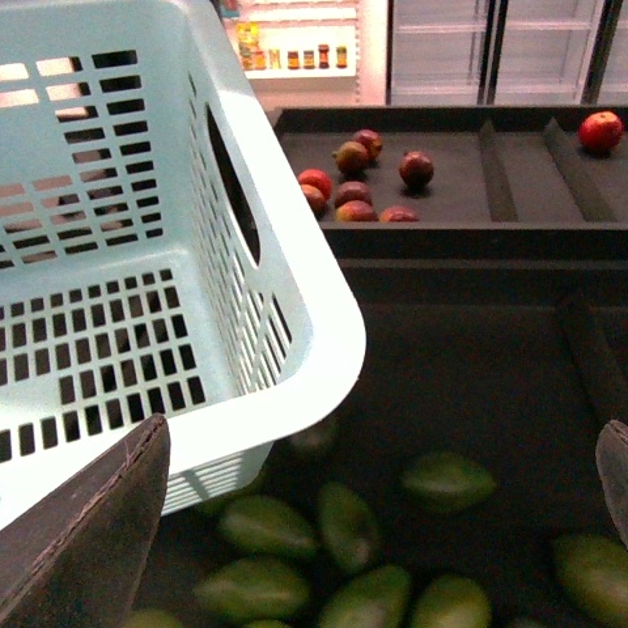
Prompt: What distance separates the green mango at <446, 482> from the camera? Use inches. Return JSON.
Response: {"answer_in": 19.5}

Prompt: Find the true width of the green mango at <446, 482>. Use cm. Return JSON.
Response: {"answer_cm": 6.3}

